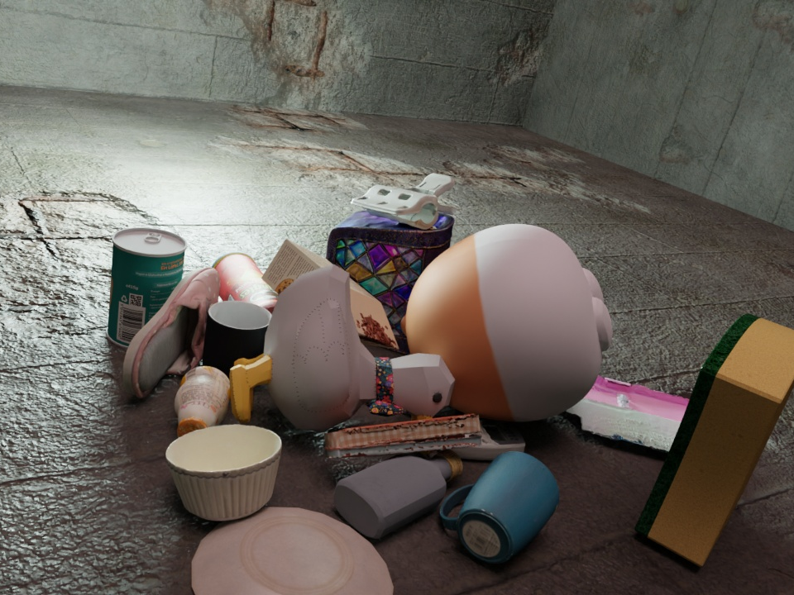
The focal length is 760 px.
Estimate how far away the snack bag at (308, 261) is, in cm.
106.7
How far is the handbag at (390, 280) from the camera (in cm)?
119.6
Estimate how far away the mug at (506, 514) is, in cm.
80.2
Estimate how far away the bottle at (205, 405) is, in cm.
88.7
